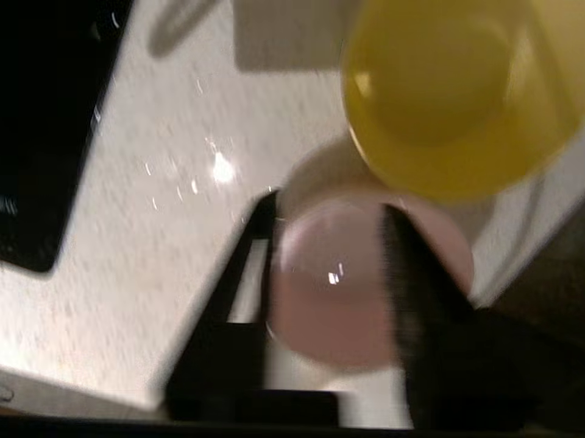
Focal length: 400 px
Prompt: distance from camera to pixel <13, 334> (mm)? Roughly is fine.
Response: 271 mm

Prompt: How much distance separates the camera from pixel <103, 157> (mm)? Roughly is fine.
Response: 223 mm

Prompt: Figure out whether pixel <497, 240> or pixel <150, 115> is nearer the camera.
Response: pixel <150, 115>

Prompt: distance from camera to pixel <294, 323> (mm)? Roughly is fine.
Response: 235 mm

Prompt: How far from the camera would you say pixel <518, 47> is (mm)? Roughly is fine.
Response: 208 mm

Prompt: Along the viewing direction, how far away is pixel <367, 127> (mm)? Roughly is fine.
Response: 213 mm

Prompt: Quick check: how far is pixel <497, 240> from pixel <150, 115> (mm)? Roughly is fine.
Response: 235 mm

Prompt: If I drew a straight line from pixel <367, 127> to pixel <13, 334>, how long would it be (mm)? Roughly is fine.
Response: 273 mm

